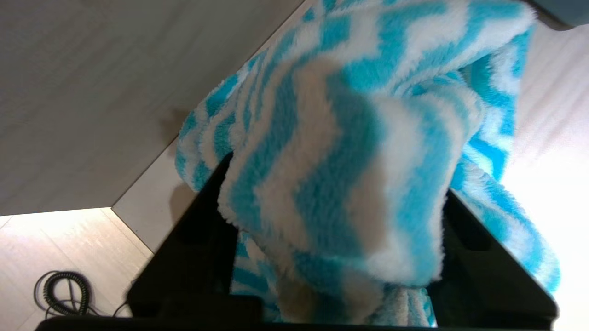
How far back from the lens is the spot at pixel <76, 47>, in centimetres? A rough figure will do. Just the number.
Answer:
11
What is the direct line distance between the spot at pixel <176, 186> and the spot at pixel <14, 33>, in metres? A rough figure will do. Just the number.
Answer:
0.13
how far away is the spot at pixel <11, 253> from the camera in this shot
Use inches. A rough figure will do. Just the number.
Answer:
41
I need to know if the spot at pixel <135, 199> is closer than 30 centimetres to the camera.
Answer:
yes
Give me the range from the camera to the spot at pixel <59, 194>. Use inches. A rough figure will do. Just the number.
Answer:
7
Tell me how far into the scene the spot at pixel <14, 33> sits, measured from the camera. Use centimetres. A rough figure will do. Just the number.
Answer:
9
